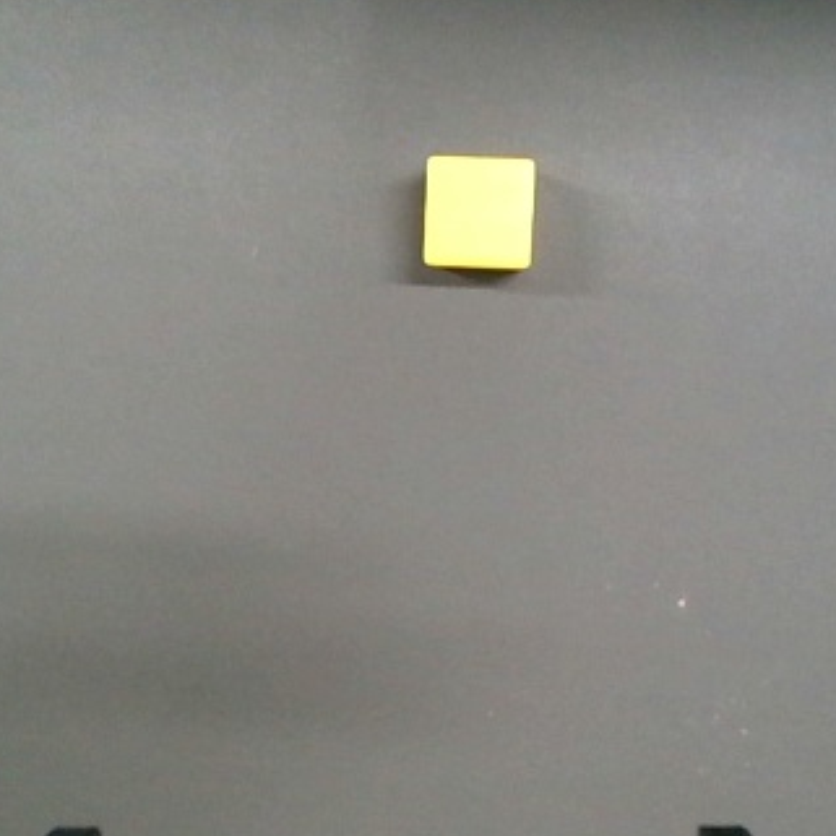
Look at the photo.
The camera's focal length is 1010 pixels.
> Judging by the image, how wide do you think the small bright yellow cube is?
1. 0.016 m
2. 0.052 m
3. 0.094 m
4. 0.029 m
2
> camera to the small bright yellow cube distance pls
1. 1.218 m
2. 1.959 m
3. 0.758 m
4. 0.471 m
4
